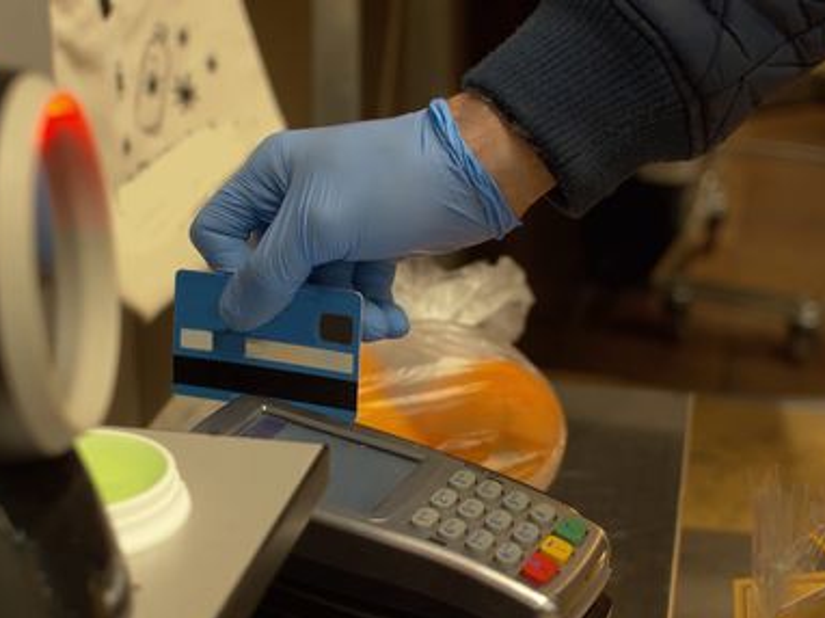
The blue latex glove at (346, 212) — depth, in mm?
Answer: The depth is 941 mm.
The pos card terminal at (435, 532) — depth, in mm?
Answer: The depth is 815 mm.
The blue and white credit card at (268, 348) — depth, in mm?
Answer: The depth is 901 mm.
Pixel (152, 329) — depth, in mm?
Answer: The depth is 1213 mm.
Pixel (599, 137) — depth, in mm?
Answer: The depth is 964 mm.
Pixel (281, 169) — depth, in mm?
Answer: The depth is 973 mm.
